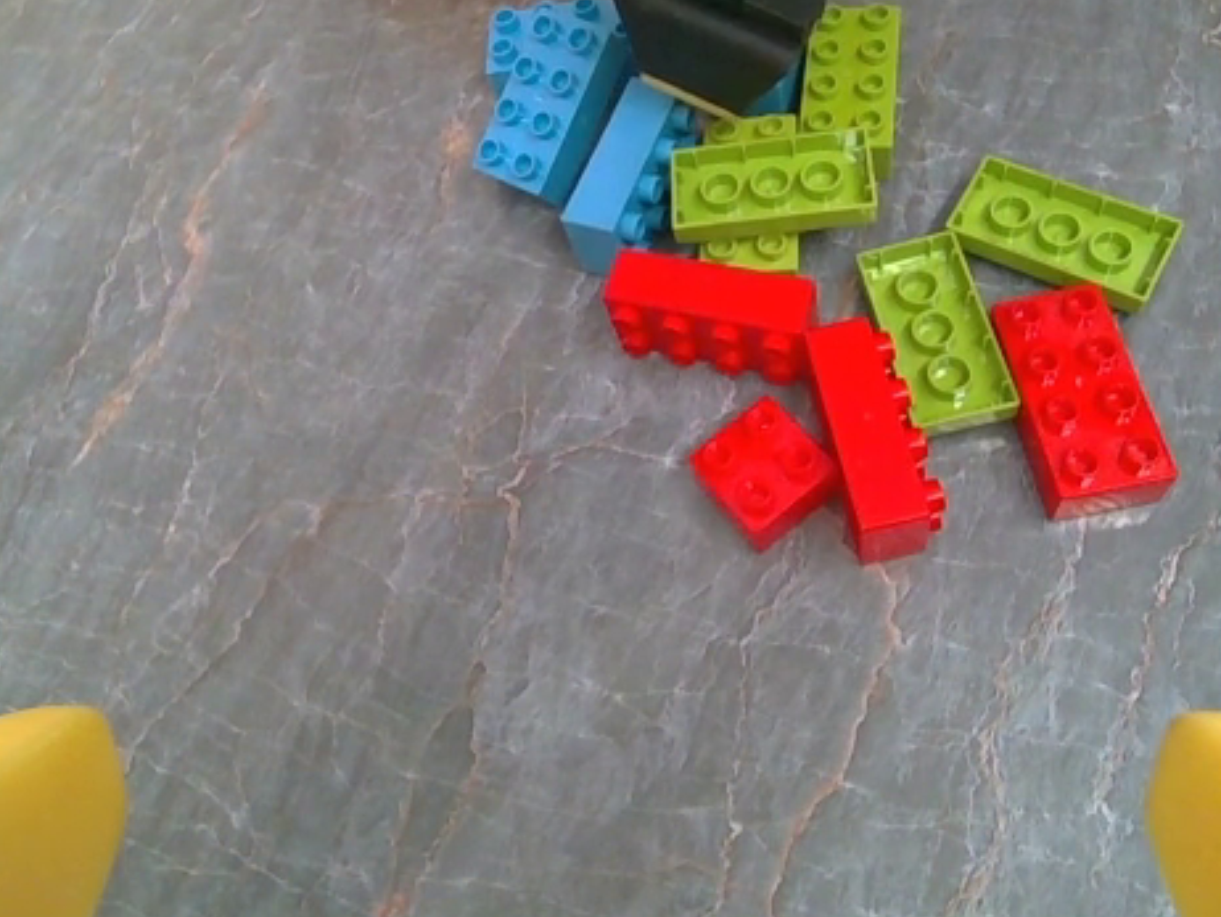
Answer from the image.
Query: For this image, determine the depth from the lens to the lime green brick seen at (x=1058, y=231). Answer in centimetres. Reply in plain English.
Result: The z-distance from the camera to the lime green brick seen at (x=1058, y=231) is 33.1 centimetres.
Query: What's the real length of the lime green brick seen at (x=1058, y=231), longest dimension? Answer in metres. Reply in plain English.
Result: The maximum extent of the lime green brick seen at (x=1058, y=231) is roughly 0.065 metres.
